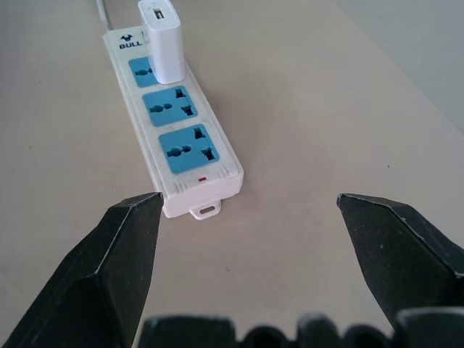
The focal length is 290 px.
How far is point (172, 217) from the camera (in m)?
0.21
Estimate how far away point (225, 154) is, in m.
0.20
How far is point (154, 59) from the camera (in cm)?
21.2
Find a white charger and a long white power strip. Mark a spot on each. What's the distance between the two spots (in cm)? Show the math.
White charger: at (160, 18), depth ≈ 19.5 cm
Long white power strip: at (193, 166), depth ≈ 19.2 cm
Offset in the image plane ≈ 10.4 cm
Depth offset = 19.5 - 19.2 = 0.3 cm
Distance = √(offset in the image plane² + depth offset²) = √(10.4² + 0.3²) = 10.4 cm
